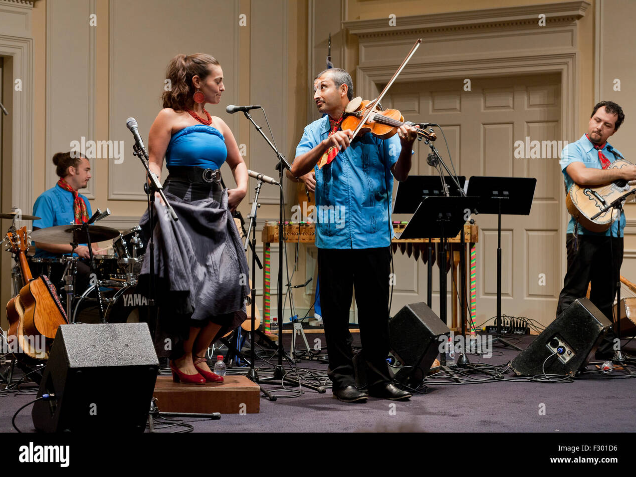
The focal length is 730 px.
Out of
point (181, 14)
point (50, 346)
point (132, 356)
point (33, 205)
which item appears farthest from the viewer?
point (181, 14)

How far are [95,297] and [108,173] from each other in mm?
2201

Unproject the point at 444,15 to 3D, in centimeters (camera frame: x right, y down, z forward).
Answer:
(134, -236, 773)

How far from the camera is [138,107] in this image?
7321 millimetres

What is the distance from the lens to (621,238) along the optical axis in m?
5.44

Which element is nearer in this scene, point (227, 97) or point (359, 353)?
point (359, 353)

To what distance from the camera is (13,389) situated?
4391 mm

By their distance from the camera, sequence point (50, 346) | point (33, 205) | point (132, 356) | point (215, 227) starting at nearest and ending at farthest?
point (132, 356)
point (215, 227)
point (50, 346)
point (33, 205)

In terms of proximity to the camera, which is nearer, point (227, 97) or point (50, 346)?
point (50, 346)

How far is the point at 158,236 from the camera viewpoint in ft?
11.3

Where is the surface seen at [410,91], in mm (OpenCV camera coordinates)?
(1037, -1650, 8226)

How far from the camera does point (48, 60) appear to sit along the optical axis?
677cm

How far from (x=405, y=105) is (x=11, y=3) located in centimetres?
416

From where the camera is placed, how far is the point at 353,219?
3.85 metres

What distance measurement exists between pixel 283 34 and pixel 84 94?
242cm

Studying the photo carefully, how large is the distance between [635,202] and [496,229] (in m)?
1.65

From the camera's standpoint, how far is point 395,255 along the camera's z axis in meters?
8.33

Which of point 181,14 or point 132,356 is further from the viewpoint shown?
point 181,14

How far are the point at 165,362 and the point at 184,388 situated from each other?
1.77 m

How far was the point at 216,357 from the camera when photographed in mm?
5590

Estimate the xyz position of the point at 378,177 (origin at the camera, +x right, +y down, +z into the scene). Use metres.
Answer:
(0.32, -0.33, 3.93)

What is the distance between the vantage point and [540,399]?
4101 millimetres

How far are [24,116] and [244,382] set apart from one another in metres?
4.10
